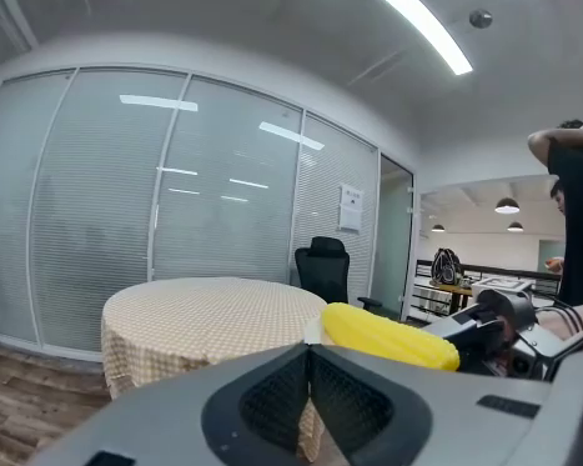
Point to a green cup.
Green cup not found
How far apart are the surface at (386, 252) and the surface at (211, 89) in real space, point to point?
2.61 metres
